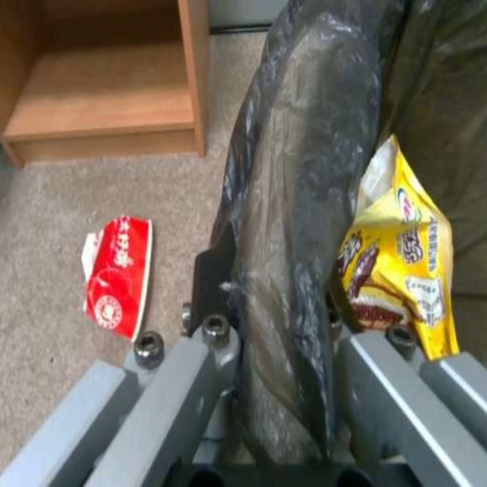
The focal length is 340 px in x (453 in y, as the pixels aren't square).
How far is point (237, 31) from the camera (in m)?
0.84
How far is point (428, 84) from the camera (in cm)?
21.1
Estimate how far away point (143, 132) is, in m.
0.66
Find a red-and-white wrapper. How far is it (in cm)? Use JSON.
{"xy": [118, 273], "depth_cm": 53.0}
